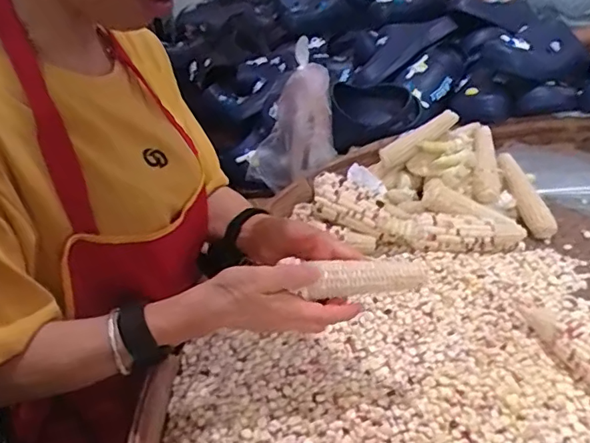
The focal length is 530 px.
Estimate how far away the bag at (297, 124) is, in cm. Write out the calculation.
Edges: (306, 37), (247, 179)
Actual span ≈ 27.2 cm
Apparent span = √((306 - 247)² + (179 - 37)²) = 154 px
Depth = focal length · actual span / apparent span = 530 · 27.2 / 154 = 93.6 cm
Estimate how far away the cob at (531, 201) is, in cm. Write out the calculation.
Edges: (497, 156), (551, 237)
Actual span ≈ 15.4 cm
Apparent span = √((551 - 497)² + (237 - 156)²) = 97 px
Depth = focal length · actual span / apparent span = 530 · 15.4 / 97 = 84.1 cm
